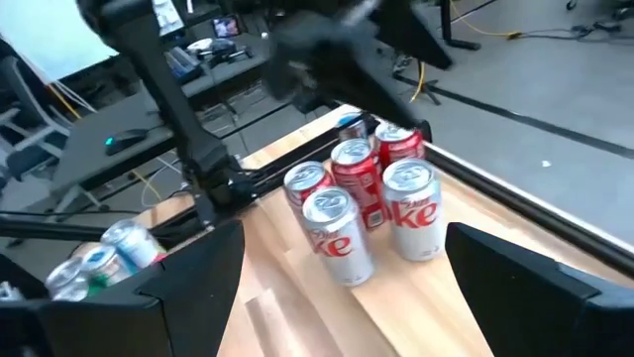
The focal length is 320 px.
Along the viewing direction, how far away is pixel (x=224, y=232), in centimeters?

9.2 cm, roughly.

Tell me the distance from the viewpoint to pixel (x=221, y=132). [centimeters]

Around 298.3 cm.

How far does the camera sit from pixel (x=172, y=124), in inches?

That's 21.4 in.

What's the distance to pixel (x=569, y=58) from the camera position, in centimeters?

Its depth is about 228.9 cm.

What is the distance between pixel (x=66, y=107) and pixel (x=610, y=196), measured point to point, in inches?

I get 135.3 in.

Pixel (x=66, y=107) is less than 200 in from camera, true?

Yes

